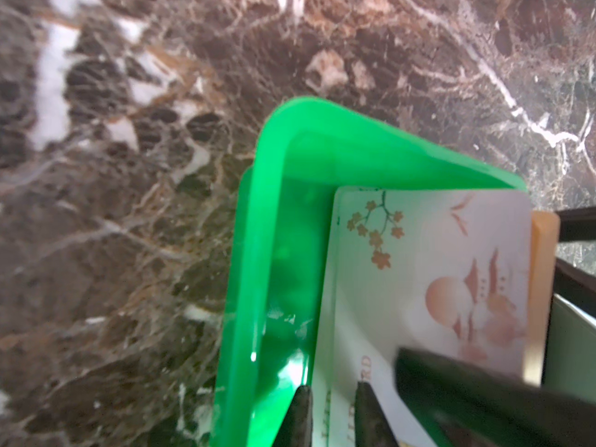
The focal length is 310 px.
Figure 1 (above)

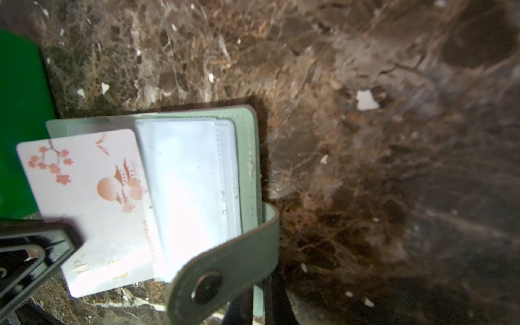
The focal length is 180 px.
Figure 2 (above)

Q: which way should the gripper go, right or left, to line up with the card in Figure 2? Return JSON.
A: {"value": "left"}
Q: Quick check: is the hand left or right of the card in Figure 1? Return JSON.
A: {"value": "left"}
